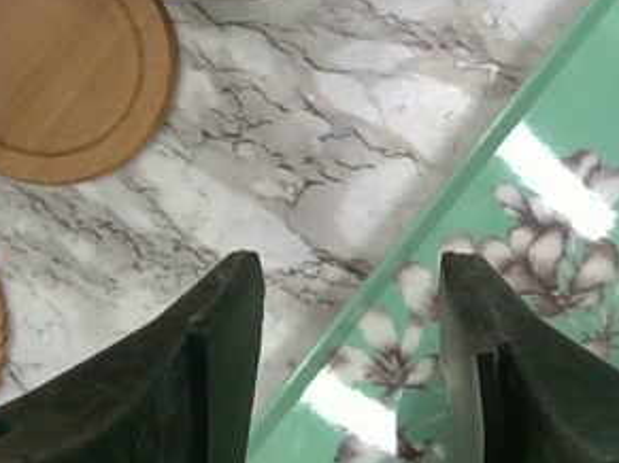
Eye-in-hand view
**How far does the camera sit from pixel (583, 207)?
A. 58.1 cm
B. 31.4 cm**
B.

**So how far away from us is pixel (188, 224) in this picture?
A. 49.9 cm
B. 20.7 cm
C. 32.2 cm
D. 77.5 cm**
C.

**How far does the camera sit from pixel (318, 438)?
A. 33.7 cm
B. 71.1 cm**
A.

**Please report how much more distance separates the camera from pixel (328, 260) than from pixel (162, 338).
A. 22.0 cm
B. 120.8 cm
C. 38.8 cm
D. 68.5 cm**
A.

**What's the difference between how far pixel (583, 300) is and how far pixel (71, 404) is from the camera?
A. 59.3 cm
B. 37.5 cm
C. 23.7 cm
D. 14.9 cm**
C.

